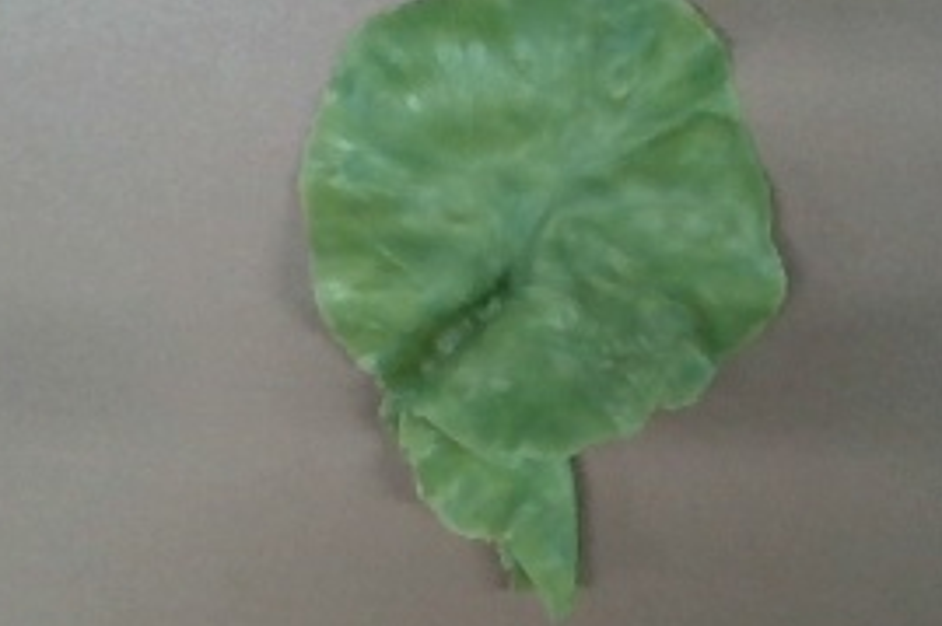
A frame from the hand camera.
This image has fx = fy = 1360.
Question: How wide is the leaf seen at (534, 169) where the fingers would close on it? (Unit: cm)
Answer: 10.8 centimeters

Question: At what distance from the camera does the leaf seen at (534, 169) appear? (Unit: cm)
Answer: 30.5 centimeters

